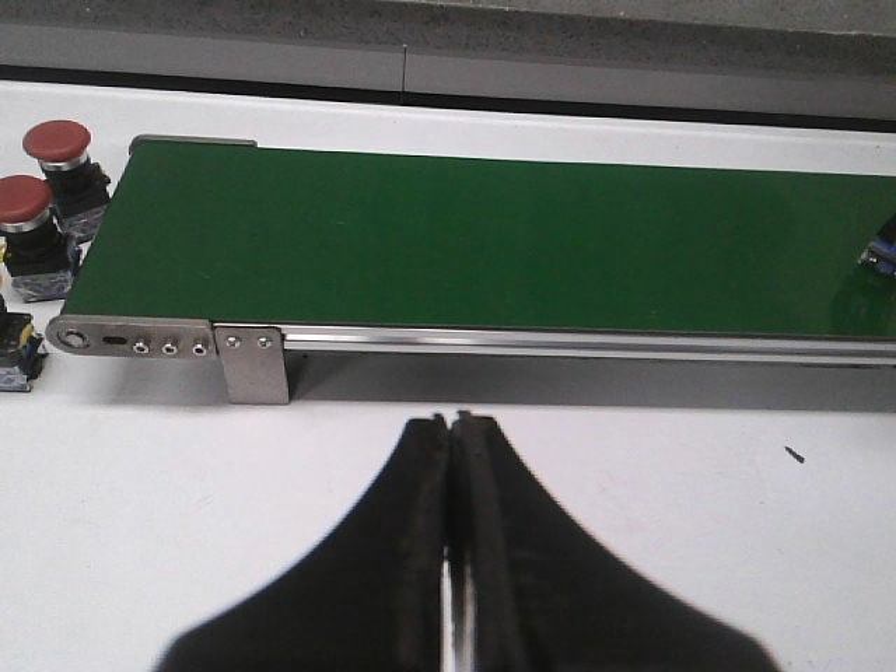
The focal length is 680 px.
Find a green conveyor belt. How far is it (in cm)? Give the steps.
Pixel: (219, 231)
Endpoints: (103, 227), (854, 262)
Span in the image = sqrt((854 - 103)^2 + (262 - 227)^2) = 752 px
Physical span: about 44.3 cm
Distance = focal length * physical span / span in the image = 680 * 44.3 / 752 = 40.1 cm
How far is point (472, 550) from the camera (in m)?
0.081
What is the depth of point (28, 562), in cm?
33.1
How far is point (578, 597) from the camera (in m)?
0.067
